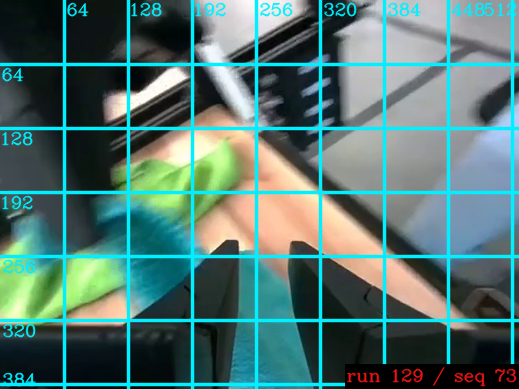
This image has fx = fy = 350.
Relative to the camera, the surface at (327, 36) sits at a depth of 20.5 inches.
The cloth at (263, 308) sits 11.0 inches from the camera.
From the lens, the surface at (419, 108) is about 62.2 inches away.
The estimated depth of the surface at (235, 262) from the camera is 3.5 inches.
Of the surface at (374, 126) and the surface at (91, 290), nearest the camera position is the surface at (91, 290).
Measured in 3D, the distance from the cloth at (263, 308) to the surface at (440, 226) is 20.3 inches.
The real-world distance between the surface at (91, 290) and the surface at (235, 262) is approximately 12.6 inches.
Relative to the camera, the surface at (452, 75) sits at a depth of 65.8 inches.
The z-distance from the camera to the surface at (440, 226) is 26.5 inches.
